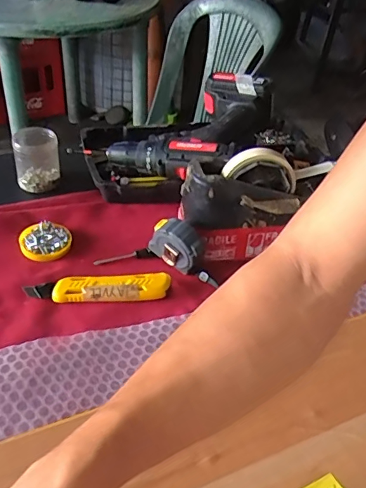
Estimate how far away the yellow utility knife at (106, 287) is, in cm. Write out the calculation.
Edges: (25, 292), (171, 285)
Real size across the view ≈ 16.1 cm
Size in the image = √((171 − 25)² + (292 − 285)²) = 146 px
Focal length ≈ 460 px
Distance = focal length × real size ÷ size in the image = 460 × 16.1 ÷ 146 = 50.7 cm
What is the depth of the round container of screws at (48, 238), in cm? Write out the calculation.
Edges: (17, 241), (72, 241)
Real size across the view ≈ 6.7 cm
Size in the image = 72 − 17 = 55 px
Distance = focal length × real size ÷ size in the image = 460 × 6.7 ÷ 55 = 56.0 cm
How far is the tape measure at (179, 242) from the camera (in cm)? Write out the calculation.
Edges: (155, 230), (201, 262)
Real size across the view ≈ 6.5 cm
Size in the image = √((201 − 155)² + (262 − 230)²) = 56 px
Distance = focal length × real size ÷ size in the image = 460 × 6.5 ÷ 56 = 53.4 cm
